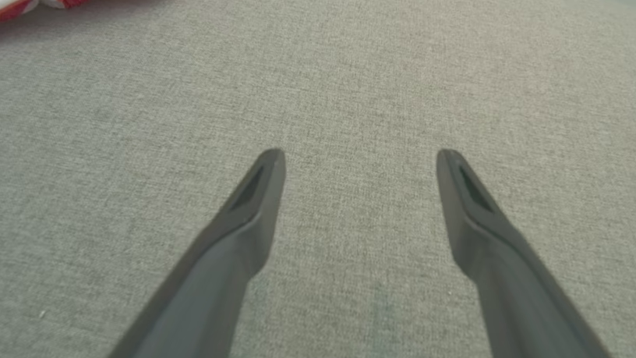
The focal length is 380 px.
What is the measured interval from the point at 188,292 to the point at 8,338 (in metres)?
0.109

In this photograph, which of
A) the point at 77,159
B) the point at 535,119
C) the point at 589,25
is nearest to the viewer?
the point at 77,159

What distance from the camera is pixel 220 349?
72 millimetres

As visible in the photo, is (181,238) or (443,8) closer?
(181,238)

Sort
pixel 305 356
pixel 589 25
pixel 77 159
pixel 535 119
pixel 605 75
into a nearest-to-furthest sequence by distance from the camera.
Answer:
1. pixel 305 356
2. pixel 77 159
3. pixel 535 119
4. pixel 605 75
5. pixel 589 25

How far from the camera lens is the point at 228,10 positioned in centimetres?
24.4

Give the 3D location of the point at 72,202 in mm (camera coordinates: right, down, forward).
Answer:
(-99, 9, 160)

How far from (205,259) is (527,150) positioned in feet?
0.583

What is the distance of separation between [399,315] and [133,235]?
0.350ft

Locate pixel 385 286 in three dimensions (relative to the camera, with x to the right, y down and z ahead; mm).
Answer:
(27, 42, 151)

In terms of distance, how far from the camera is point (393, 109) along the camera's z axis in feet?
0.657

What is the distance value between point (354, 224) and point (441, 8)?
204 millimetres

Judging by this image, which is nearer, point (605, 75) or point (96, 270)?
point (96, 270)

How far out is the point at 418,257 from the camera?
15.7cm

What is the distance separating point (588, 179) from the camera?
0.599 feet

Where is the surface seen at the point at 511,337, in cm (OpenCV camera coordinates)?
(3.3, 2.7, 6.5)

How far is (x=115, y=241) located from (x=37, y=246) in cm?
2.8

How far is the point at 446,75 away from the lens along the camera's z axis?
221 millimetres

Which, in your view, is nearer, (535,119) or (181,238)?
(181,238)

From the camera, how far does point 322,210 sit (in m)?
0.165

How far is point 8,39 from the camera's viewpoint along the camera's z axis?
213 mm

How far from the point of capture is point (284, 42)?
227mm

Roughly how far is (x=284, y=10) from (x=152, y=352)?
23.5 cm
